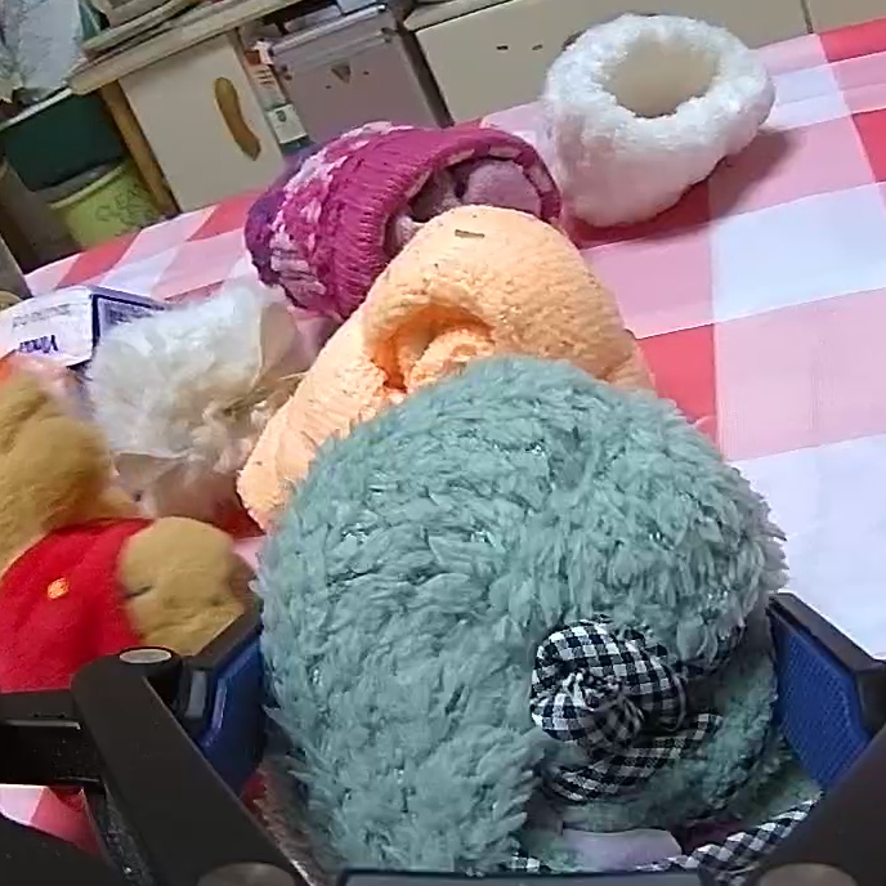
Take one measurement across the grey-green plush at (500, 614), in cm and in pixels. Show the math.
Real size ≈ 6.4 cm
Edge pixels: (262, 627), (767, 601)
Size in pixels = sqrt((767 - 262)^2 + (627 - 601)^2) = 506 px
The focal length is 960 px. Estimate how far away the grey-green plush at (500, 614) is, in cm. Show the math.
Distance from the camera = focal length * real size / size in pixels = 960 * 6.4 / 506 = 12.1 cm
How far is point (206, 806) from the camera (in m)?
0.068
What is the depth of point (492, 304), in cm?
18.2
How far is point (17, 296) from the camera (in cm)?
34.4
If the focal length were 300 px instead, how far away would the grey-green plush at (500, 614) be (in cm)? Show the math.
Distance from the camera = focal length * real size / size in pixels = 300 * 6.4 / 506 = 3.8 cm
